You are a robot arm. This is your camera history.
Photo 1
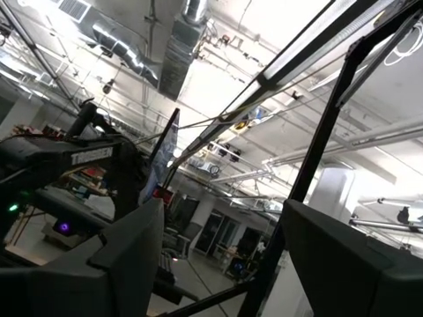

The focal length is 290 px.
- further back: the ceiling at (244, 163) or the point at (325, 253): the ceiling at (244, 163)
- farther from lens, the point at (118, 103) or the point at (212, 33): the point at (118, 103)
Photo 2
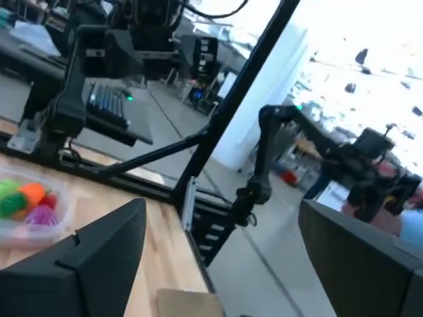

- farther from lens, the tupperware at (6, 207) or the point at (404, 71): the point at (404, 71)
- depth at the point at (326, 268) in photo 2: 0.09 metres
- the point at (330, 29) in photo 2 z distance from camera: 4.09 metres
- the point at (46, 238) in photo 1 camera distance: 3.41 metres
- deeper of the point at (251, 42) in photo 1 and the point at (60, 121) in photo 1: the point at (60, 121) in photo 1
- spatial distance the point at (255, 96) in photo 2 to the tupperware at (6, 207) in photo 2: 4.09 metres
